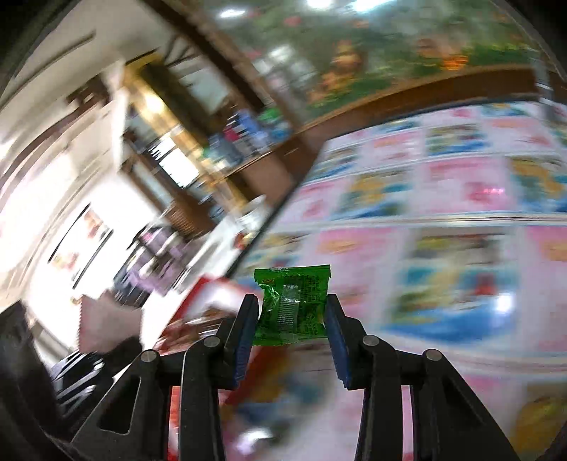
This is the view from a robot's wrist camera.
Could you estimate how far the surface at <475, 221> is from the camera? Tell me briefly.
Looks like 0.170 metres.
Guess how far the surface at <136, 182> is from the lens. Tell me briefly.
About 3.937 metres from the camera.
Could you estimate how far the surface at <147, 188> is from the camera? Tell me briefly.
Roughly 4.089 metres.
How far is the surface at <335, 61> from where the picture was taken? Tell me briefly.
About 0.896 metres from the camera.
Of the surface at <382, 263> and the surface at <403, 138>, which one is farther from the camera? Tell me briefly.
The surface at <403, 138> lies farther out.
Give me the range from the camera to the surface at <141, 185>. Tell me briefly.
Depth: 4.029 metres.
